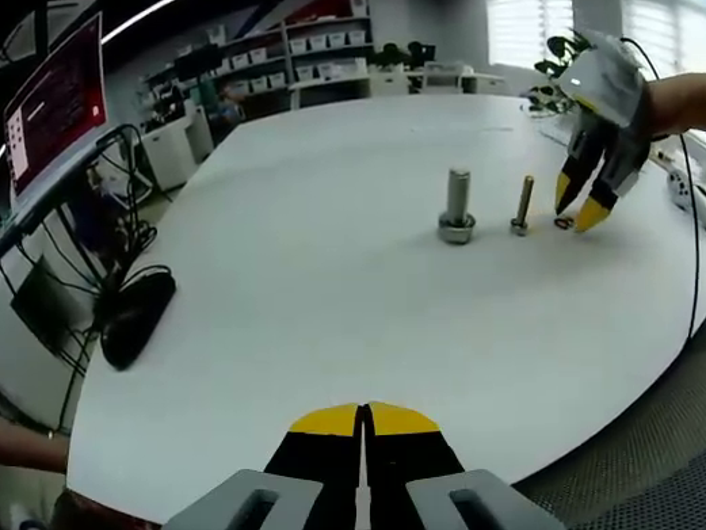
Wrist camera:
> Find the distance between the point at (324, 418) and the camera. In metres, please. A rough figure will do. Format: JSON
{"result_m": 0.09}
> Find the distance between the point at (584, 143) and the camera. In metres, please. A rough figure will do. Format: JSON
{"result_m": 0.21}
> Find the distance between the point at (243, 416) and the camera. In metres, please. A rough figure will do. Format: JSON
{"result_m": 0.15}
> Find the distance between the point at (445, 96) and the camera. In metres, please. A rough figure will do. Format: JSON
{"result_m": 0.95}
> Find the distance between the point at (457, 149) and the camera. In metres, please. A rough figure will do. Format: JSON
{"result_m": 0.44}
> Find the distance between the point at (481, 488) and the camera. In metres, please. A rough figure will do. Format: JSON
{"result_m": 0.05}
